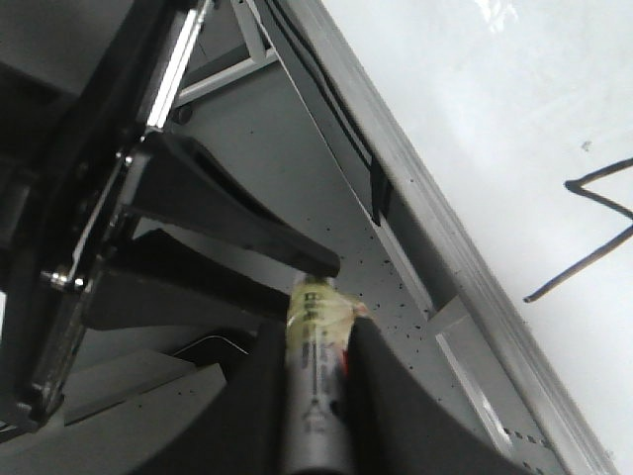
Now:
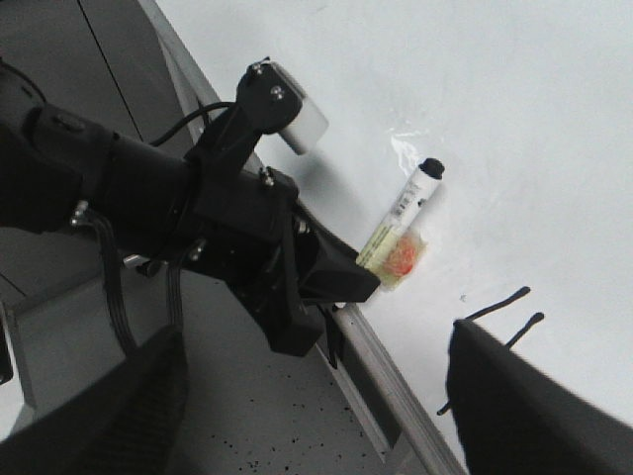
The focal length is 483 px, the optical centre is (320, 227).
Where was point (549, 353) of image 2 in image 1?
out of view
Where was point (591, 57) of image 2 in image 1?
out of view
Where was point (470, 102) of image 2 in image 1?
out of view
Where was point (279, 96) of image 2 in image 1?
moved
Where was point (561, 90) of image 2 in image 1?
out of view
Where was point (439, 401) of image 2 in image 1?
[527, 284]
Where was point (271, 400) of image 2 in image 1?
hidden
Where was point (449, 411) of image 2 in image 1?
[540, 297]
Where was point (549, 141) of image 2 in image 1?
out of view
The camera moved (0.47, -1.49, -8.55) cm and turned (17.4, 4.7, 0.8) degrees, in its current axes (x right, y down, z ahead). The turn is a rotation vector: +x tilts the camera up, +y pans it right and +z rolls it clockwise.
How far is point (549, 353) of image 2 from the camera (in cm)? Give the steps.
In image 1: out of view, so can't triangulate
Depth ~ 26.1 cm
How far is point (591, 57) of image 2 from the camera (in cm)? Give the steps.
In image 1: out of view, so can't triangulate
Depth ~ 26.5 cm
